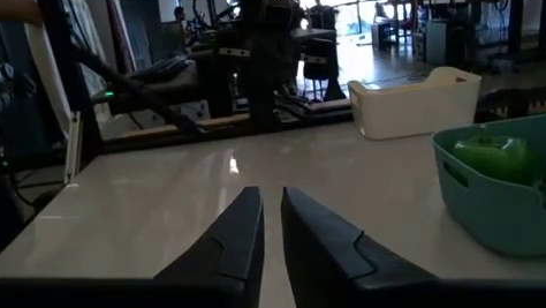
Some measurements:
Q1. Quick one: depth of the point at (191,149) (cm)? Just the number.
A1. 72.1

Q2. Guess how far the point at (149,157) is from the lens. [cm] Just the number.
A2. 70.0

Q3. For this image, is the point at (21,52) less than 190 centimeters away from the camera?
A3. No

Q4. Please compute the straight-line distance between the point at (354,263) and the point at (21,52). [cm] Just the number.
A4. 392.7

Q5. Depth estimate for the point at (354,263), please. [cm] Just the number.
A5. 6.6

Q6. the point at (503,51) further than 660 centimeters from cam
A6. No

